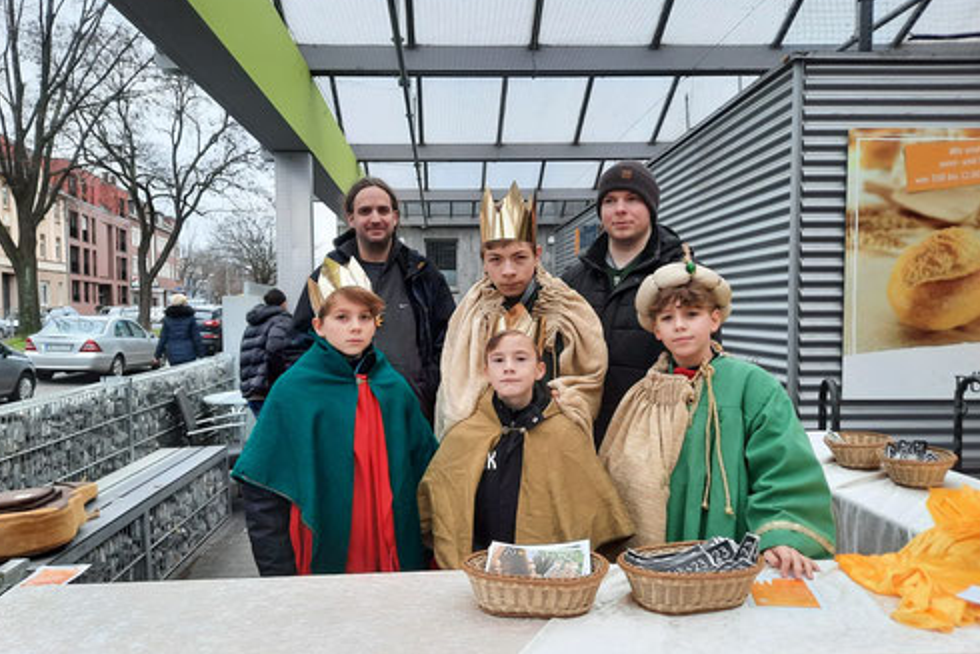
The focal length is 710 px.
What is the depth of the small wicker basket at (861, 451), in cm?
349.4
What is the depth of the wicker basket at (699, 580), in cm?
168.8
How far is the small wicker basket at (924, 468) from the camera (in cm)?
311.7
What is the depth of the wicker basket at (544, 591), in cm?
168.7
